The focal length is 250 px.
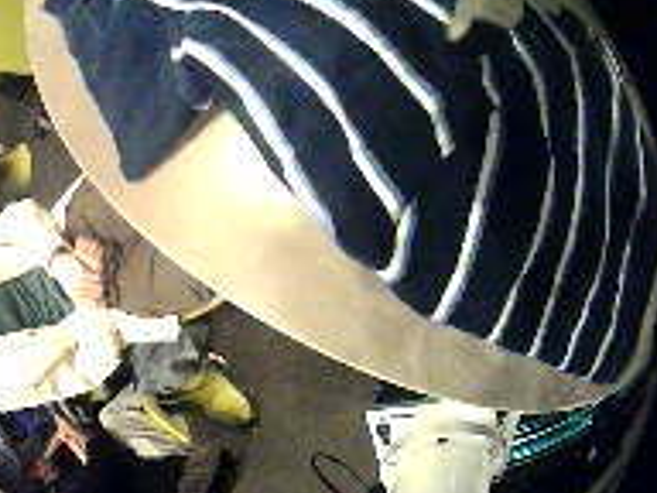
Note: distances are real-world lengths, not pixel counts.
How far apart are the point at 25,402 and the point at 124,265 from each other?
20.42 inches

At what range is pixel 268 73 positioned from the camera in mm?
88

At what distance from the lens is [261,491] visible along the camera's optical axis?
1453 millimetres

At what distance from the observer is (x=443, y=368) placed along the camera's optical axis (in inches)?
4.80

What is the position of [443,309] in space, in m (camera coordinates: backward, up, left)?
(-0.104, -0.024, -0.047)

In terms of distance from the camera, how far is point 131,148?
0.110 m

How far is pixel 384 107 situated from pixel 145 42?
0.405ft

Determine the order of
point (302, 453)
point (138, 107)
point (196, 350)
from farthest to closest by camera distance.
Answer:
point (302, 453)
point (196, 350)
point (138, 107)

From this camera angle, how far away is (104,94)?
4.13 inches

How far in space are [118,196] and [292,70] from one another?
0.141m

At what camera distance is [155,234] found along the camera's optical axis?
135mm

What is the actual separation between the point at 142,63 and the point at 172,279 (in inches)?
17.18

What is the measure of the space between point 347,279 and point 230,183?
7.1 cm

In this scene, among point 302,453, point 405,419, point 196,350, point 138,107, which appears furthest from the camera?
point 302,453

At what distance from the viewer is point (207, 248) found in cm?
13.0

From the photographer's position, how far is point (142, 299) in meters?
0.430

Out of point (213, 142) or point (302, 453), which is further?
point (302, 453)

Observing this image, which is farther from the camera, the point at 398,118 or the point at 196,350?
the point at 196,350

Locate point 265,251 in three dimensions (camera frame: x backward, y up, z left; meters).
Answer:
(-0.124, -0.002, 0.030)

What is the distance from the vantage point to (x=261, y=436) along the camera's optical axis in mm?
1309

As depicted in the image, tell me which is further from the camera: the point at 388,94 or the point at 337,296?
the point at 337,296

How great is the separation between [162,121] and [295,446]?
5.537ft

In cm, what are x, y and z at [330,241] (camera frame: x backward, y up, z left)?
(-11.7, 0.2, -0.1)
